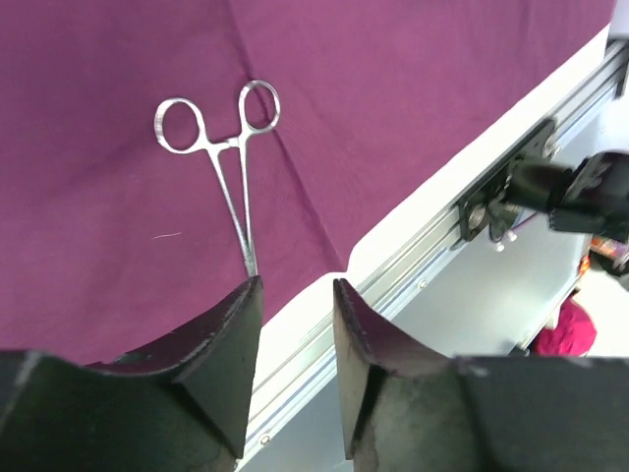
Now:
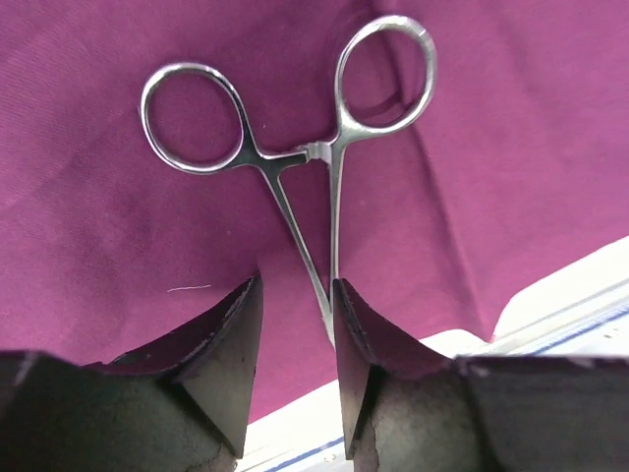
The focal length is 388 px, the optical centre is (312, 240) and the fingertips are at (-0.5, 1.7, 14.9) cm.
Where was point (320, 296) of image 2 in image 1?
[242, 241]
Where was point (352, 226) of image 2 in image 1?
[254, 190]
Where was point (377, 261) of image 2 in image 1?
[270, 217]
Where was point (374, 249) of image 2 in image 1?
[267, 208]
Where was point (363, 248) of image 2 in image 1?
[260, 207]
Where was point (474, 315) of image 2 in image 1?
[334, 258]
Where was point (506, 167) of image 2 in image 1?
[323, 156]
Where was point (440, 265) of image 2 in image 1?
[305, 220]
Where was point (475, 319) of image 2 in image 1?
[335, 262]
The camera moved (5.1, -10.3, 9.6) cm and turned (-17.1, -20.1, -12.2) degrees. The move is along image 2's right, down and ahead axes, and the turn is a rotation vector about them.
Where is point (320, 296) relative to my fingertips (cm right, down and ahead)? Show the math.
In image 1: (242, 241)
Lens distortion: small
Corrected for the turn = (242, 241) rotated by (17.1, 20.1, 12.2) degrees = (394, 121)
Parallax in y = 121 - 296 = -175 px
Pixels from centre = 121 - 240 = -119 px
Depth = (focal length * move down - pixels from centre * move ahead) / parallax = (388 * (-10.3) - (-119) * 9.6) / (-175) = (-3996.4 - (-1142.4)) / (-175) = -2854 / (-175) = 16.3 cm
Right of the camera = (x - centre x) * depth / focal length = (320 - 312) * 16.3 / 388 = 0.3 cm
Down from the camera = (y - centre y) * depth / focal length = (296 - 240) * 16.3 / 388 = 2.4 cm
From the fingertips = (right, down, depth) - fingertips = (0.3, 2.4, 16.3) - (-0.5, 1.7, 14.9) = (0.8, 0.7, 1.4) cm
Between the fingers? maybe
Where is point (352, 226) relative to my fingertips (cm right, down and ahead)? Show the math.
In image 1: (254, 190)
Lens distortion: small
Corrected for the turn = (254, 190) rotated by (17.1, 20.1, 12.2) degrees = (420, 64)
Parallax in y = 64 - 226 = -162 px
Pixels from centre = 64 - 240 = -176 px
Depth = (focal length * move down - pixels from centre * move ahead) / parallax = (388 * (-10.3) - (-176) * 9.6) / (-162) = (-3996.4 - (-1689.6)) / (-162) = -2306.8 / (-162) = 14.2 cm
Right of the camera = (x - centre x) * depth / focal length = (352 - 312) * 14.2 / 388 = 1.5 cm
Down from the camera = (y - centre y) * depth / focal length = (226 - 240) * 14.2 / 388 = -0.5 cm
From the fingertips = (right, down, depth) - fingertips = (1.5, -0.5, 14.2) - (-0.5, 1.7, 14.9) = (2.0, -2.2, -0.7) cm
Between the fingers? no
